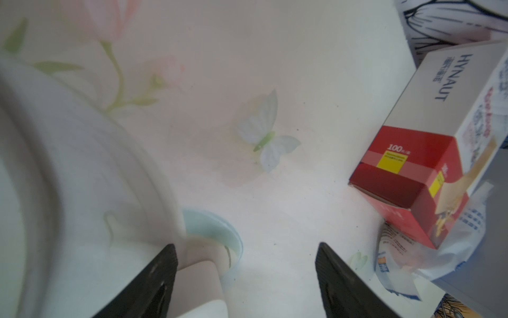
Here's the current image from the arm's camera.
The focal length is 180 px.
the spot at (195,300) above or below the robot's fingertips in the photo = Below
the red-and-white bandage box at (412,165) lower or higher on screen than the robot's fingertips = Higher
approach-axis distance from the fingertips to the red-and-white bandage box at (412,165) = 4.9 centimeters
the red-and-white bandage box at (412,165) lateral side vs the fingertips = Right
